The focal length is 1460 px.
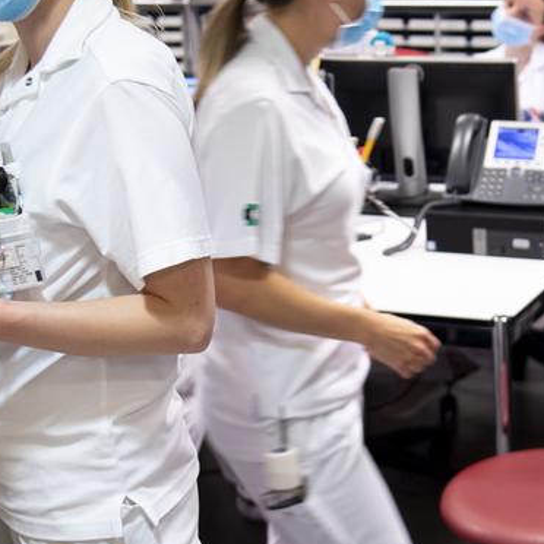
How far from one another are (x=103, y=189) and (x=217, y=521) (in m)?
2.27

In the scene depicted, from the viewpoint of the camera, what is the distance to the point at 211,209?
2103 millimetres

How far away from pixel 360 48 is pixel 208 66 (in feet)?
8.42

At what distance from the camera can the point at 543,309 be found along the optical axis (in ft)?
10.6

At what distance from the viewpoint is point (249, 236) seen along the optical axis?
2.08m

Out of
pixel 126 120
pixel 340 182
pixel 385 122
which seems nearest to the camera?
pixel 126 120

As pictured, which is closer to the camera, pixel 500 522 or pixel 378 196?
pixel 500 522

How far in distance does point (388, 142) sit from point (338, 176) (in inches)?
74.6

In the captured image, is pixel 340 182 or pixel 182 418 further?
pixel 340 182

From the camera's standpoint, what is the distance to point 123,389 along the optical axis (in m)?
1.59

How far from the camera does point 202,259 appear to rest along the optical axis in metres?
1.56

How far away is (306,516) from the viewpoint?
2144mm

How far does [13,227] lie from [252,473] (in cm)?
81

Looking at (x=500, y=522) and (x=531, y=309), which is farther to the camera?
(x=531, y=309)

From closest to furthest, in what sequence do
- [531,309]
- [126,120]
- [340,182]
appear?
[126,120]
[340,182]
[531,309]

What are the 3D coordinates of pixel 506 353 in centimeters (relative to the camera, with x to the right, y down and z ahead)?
(48, 16, 298)

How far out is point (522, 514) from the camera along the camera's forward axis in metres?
2.56

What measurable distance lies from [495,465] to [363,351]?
59 cm

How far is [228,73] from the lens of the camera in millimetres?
2167

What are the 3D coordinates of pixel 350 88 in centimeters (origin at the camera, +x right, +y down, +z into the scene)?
(22, -51, 407)

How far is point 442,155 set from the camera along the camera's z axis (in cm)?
400

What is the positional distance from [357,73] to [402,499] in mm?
1174

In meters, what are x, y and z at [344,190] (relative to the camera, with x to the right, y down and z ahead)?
(0.11, -0.12, 2.18)
